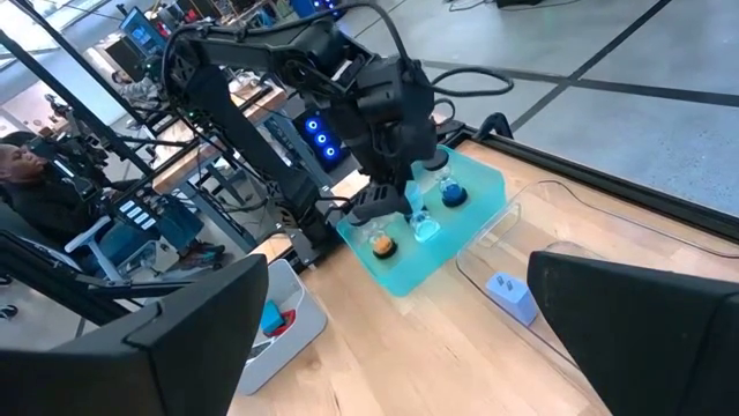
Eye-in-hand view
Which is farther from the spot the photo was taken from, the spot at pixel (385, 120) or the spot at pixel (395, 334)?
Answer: The spot at pixel (395, 334)
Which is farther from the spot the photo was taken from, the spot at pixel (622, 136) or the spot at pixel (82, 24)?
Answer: The spot at pixel (82, 24)
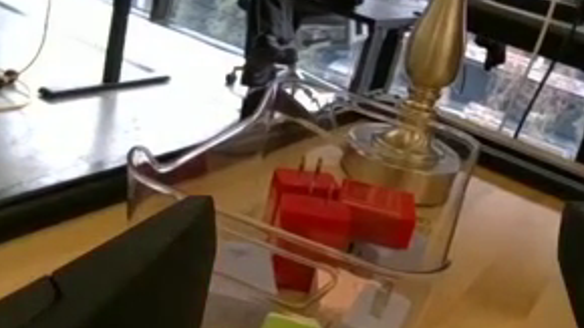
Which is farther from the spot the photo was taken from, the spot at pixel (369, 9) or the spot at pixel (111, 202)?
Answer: The spot at pixel (369, 9)
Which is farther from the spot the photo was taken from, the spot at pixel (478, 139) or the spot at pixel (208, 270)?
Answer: The spot at pixel (478, 139)
